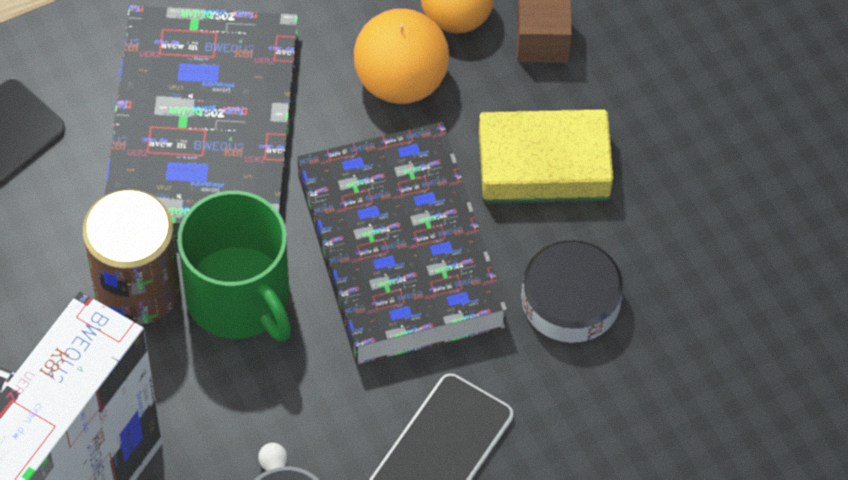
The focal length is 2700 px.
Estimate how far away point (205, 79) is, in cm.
239.7
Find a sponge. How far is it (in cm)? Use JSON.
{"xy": [545, 156], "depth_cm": 235.1}
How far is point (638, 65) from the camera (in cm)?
244.2
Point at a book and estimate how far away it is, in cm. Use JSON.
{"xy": [203, 105], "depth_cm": 238.3}
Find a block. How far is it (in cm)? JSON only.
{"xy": [543, 30], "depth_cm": 240.4}
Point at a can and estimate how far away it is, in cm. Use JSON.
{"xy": [572, 291], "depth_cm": 228.8}
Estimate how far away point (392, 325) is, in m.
2.27
